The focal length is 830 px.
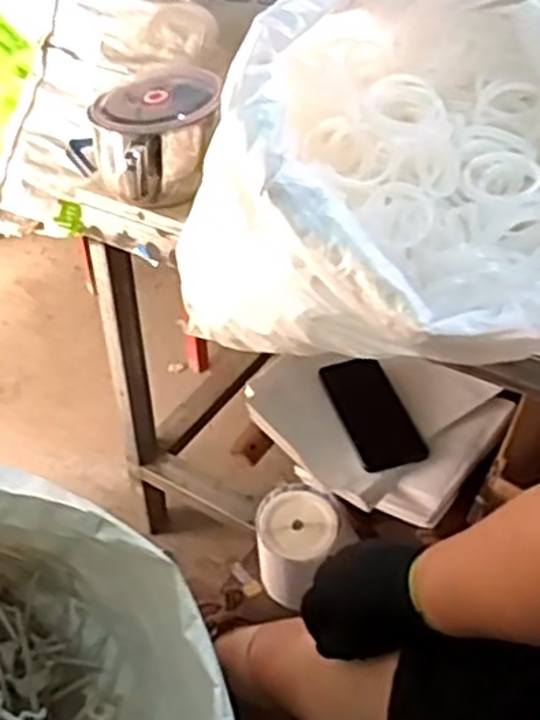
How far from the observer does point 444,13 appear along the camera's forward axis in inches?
31.16

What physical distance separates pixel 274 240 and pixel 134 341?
18.40 inches

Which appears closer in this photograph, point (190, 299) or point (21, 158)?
point (190, 299)

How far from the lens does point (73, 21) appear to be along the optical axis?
1.132 m

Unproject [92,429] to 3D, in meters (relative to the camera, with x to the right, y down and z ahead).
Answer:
(-0.319, 0.122, 1.487)

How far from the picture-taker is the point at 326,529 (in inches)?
40.36

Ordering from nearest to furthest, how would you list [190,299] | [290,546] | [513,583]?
[513,583]
[190,299]
[290,546]

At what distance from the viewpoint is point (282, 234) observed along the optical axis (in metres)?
0.671

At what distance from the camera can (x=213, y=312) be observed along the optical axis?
0.819 m

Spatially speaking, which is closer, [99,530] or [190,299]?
[99,530]

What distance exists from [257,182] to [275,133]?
4.4 cm

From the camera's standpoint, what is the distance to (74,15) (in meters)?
1.130

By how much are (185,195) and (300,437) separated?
314 millimetres

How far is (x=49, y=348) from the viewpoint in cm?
166.7

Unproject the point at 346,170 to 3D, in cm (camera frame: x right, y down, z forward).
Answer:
(7.6, -19.0, 83.0)

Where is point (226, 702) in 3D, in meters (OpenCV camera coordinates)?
(-0.039, 0.279, 0.730)

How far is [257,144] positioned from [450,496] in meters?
0.480

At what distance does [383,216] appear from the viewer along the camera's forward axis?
745 millimetres

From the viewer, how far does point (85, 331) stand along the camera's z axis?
1.690 meters

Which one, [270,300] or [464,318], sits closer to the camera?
[464,318]

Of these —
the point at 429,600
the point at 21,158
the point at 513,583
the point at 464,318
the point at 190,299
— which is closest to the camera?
the point at 513,583

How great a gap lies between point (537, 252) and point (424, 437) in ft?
1.125

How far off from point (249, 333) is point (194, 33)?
1.852 feet
